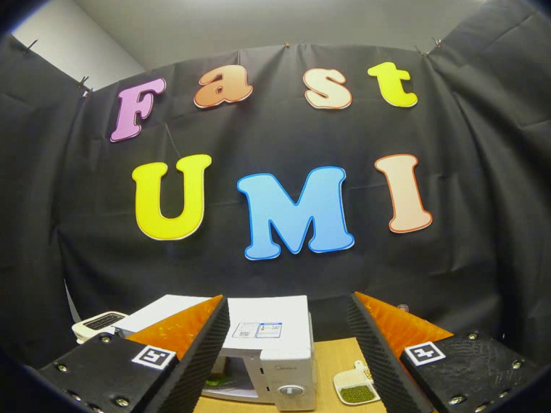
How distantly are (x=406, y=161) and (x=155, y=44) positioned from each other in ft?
7.315

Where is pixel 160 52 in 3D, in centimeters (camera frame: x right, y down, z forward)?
(-109.0, -159.7, 148.1)

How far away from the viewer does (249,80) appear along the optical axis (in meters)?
0.747

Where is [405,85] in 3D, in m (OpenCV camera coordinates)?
(0.532, -0.568, 0.721)

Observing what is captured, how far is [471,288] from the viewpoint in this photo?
0.573 metres

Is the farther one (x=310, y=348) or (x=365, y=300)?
(x=310, y=348)

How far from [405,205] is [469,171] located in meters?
0.319

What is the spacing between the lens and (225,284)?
0.688 m

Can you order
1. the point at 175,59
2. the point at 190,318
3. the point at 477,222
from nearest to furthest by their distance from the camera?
the point at 190,318, the point at 477,222, the point at 175,59

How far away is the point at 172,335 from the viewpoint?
0.092 meters

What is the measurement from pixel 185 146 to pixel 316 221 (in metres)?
0.518

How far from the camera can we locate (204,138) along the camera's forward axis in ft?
2.388

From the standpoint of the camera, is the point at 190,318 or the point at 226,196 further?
the point at 226,196

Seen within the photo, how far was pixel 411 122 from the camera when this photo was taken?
0.712m

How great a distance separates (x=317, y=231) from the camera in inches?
27.73

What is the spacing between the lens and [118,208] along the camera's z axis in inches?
27.70

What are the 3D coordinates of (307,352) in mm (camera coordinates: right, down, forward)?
(46, 254, 287)

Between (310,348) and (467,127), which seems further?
(467,127)

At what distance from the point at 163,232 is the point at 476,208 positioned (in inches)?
43.14

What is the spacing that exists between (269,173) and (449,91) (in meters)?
0.873

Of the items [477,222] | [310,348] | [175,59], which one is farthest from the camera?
[175,59]

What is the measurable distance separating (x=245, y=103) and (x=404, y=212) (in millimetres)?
688

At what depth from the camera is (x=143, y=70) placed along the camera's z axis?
63.99 inches
